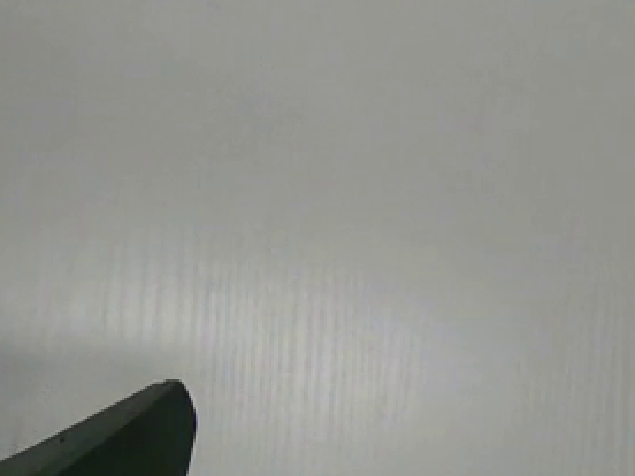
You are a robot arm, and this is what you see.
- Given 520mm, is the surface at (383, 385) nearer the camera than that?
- Yes.
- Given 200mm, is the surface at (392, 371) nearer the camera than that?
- No.
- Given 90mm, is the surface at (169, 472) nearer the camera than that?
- No.
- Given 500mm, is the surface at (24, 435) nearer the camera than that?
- Yes.
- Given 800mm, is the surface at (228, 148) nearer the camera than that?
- Yes.
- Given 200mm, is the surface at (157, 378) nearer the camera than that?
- No.
